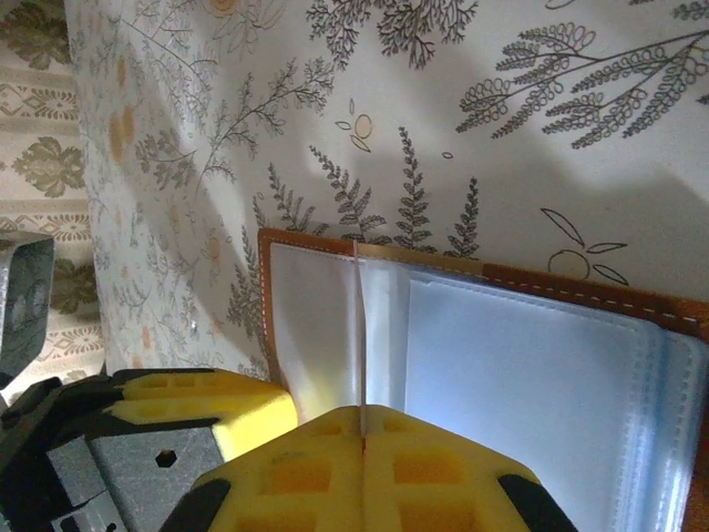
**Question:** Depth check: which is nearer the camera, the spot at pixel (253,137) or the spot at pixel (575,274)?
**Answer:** the spot at pixel (575,274)

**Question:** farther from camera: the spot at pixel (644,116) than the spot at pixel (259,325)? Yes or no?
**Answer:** no

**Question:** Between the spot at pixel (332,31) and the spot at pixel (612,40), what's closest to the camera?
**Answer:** the spot at pixel (612,40)

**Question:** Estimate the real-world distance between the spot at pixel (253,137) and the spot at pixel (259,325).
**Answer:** approx. 0.083 m

